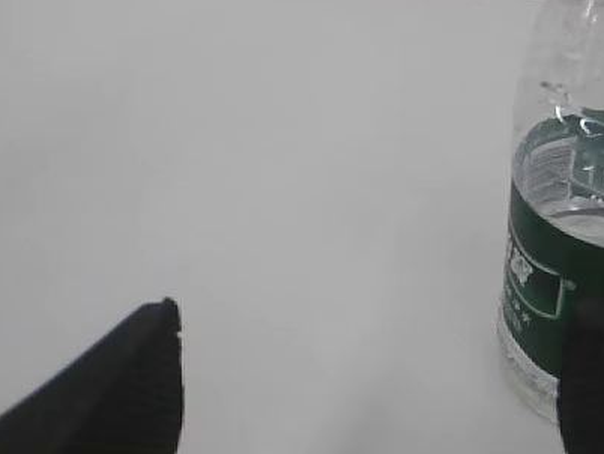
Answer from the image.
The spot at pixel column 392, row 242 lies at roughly 0.297 m from the camera.
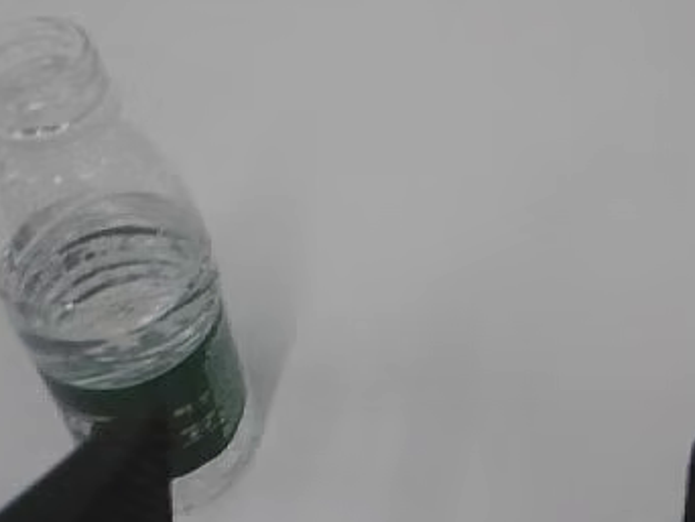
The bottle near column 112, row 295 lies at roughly 0.276 m from the camera.
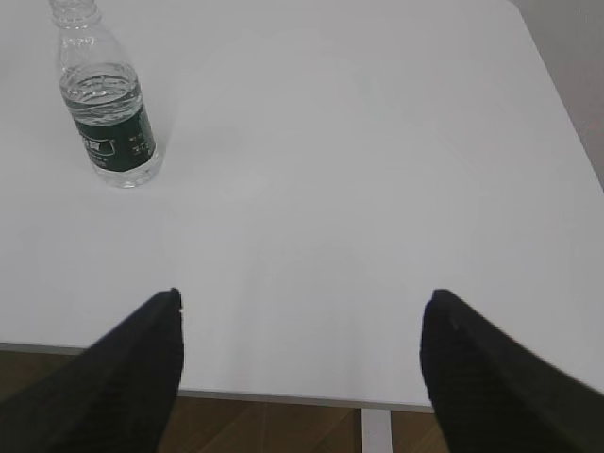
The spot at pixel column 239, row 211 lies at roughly 0.426 m from the camera.
